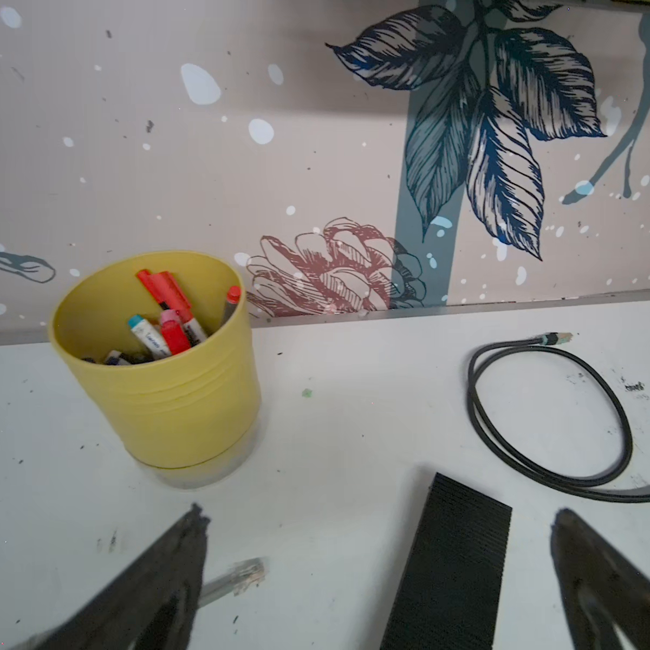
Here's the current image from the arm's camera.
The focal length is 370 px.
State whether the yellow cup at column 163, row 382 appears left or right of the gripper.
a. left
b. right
a
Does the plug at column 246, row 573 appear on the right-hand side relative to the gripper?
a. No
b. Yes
a
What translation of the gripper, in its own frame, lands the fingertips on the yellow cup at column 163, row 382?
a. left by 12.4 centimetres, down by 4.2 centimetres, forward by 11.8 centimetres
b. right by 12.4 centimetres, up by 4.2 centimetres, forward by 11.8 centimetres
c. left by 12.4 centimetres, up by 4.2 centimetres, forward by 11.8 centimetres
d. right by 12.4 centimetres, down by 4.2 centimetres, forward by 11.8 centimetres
a
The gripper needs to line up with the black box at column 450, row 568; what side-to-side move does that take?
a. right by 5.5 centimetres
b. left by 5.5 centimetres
a
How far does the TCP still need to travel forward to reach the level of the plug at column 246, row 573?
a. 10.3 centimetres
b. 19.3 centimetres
a
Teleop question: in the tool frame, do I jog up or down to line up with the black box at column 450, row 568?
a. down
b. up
a
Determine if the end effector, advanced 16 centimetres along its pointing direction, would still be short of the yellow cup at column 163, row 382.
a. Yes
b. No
b
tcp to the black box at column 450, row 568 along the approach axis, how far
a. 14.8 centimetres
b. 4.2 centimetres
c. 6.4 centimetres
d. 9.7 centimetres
d
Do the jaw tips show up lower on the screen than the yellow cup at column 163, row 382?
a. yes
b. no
a
